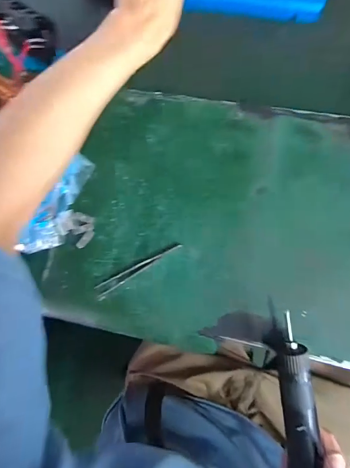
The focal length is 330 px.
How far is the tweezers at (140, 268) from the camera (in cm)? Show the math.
Edge pixels: (97, 298), (179, 243)
Real size across the line of sight ≈ 12.5 cm
Size in the image = √((179 − 97)² + (298 − 243)²) = 99 px
Depth = focal length × real size ÷ size in the image = 330 × 12.5 ÷ 99 = 41.7 cm
